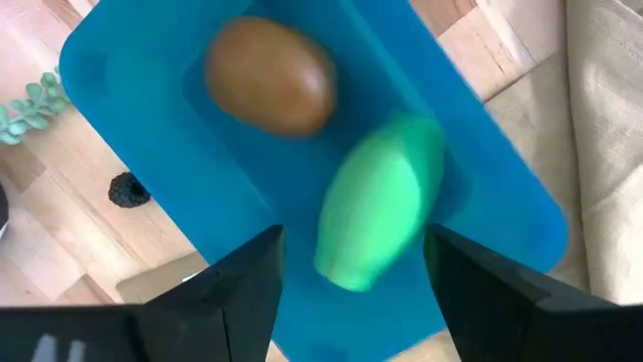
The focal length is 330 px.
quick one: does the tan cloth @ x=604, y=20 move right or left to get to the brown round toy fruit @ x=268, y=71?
left

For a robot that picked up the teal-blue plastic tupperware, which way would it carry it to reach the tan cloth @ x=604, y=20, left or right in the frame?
right

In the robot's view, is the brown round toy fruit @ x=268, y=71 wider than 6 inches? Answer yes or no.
no

